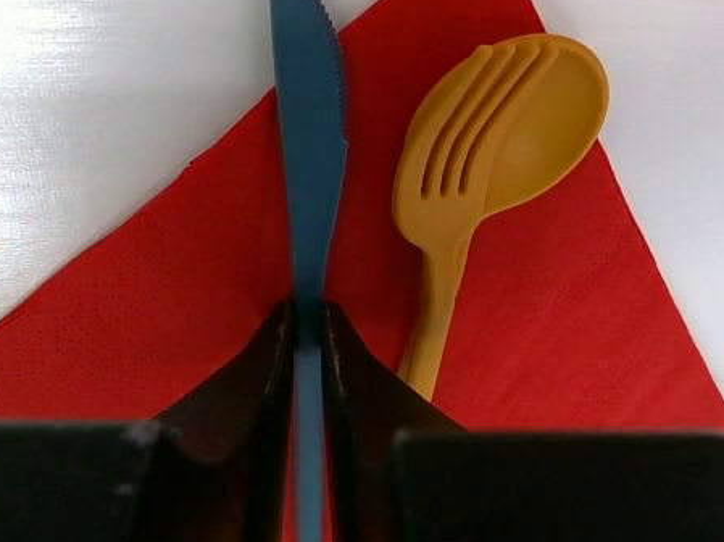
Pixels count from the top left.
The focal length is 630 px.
If a robot misplaced the spoon at column 515, row 113 onto the blue knife at column 307, row 52's location, which direction in the image fixes it, right or left?
Answer:
Right
If a person looks straight into the lens, is the spoon at column 515, row 113 on their left side relative to the blue knife at column 307, row 52?
Answer:
Yes
